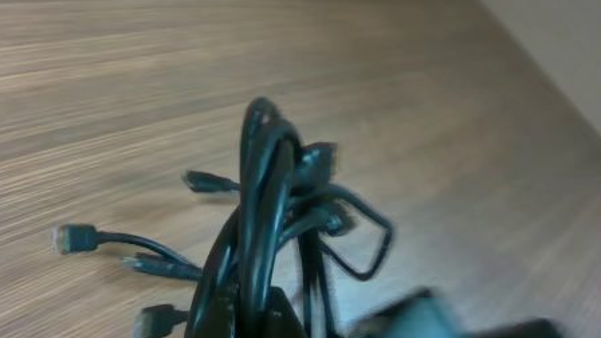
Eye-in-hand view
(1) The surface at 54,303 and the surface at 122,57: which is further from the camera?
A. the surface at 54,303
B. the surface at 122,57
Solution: B
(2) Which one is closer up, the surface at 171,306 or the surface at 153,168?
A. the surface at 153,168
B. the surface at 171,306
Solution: B
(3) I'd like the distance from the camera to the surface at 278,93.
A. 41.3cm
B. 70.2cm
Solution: A
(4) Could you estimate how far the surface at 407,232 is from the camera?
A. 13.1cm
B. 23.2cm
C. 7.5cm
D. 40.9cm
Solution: D
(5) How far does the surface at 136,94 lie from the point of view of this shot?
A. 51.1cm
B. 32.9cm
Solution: B
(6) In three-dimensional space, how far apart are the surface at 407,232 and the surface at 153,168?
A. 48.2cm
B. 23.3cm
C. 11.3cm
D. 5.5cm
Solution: B
